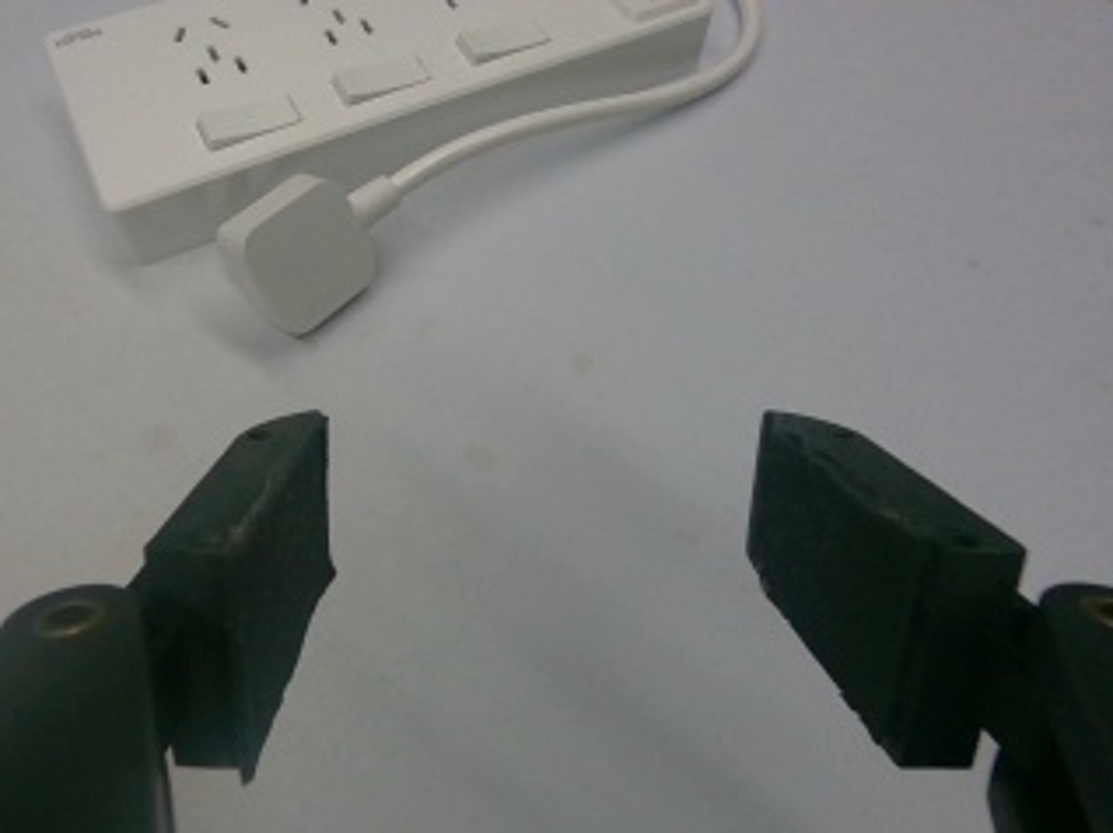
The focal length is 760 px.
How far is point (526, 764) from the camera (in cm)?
17.4
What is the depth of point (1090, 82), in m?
0.281
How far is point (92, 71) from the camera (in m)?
0.244
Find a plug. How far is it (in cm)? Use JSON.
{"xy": [295, 243], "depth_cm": 20.8}
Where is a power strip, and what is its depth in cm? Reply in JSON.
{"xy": [232, 96], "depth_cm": 24.0}
